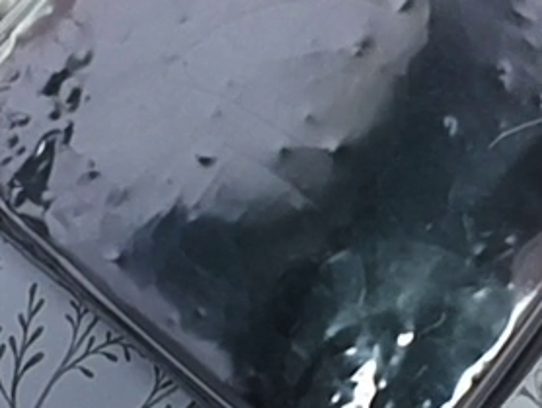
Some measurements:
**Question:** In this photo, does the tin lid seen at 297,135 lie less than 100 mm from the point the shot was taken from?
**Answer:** No.

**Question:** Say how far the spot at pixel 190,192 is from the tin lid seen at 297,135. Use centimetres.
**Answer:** 3.3 cm.

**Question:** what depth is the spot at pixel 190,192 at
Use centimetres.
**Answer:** 18.0 cm.

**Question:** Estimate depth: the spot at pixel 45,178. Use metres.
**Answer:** 0.181 m.

